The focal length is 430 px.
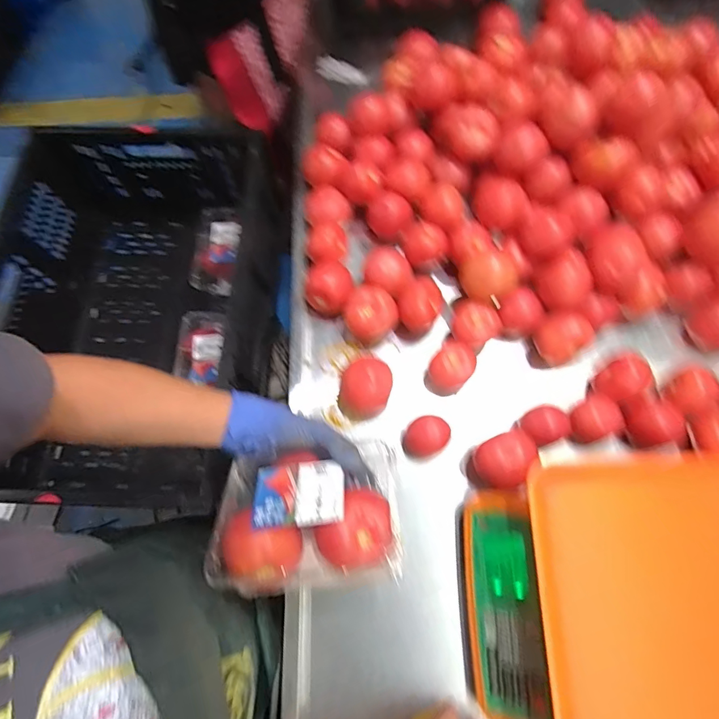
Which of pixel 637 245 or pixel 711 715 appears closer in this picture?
pixel 711 715

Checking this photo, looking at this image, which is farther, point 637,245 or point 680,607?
point 637,245

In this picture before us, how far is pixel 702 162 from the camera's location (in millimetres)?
590

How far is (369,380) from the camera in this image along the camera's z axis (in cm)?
53.8

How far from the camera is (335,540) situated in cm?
36.0

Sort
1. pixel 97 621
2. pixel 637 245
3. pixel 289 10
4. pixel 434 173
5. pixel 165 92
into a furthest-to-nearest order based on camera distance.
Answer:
1. pixel 165 92
2. pixel 289 10
3. pixel 434 173
4. pixel 637 245
5. pixel 97 621

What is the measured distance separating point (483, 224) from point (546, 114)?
0.164m

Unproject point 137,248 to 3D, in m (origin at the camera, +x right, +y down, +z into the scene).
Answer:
(-0.449, -0.224, 0.869)

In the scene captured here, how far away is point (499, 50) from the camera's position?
0.693 metres

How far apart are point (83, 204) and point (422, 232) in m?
0.682

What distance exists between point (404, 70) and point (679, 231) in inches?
18.42

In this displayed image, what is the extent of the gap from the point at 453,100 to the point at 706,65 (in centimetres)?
34.7

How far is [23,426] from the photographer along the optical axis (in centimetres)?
28.3

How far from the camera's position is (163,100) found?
5.792ft

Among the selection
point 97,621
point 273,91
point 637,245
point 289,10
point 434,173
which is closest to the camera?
point 97,621

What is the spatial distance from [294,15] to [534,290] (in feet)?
2.037

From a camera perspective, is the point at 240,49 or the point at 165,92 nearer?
the point at 240,49

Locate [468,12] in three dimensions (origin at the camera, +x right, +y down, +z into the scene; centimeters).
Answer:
(19.5, -62.2, 77.0)

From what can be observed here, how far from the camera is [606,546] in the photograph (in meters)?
0.442

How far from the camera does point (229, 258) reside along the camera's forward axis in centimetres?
78.3

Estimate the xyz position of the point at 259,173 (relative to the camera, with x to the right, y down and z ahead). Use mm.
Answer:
(-170, -317, 732)

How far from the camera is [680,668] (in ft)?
1.280

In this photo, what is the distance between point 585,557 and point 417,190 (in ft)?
1.661
